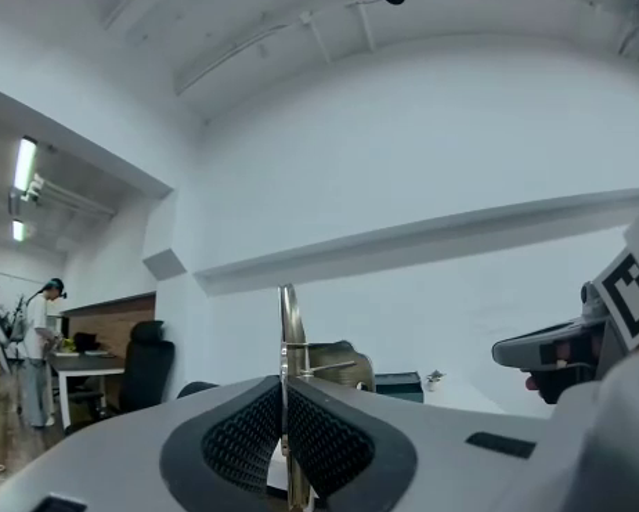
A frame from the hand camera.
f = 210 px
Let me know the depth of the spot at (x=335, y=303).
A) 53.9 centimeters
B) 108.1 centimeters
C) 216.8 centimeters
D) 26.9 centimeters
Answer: B
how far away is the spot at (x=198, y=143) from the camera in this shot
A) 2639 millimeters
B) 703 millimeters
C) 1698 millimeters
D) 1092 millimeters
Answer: C
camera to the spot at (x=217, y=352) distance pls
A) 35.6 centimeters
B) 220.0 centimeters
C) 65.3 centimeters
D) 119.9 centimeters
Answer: D
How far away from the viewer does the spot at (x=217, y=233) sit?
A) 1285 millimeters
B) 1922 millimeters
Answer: A
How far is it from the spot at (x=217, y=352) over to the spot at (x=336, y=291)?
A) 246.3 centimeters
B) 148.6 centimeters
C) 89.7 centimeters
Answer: C
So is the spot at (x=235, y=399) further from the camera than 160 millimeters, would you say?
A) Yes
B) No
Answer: B
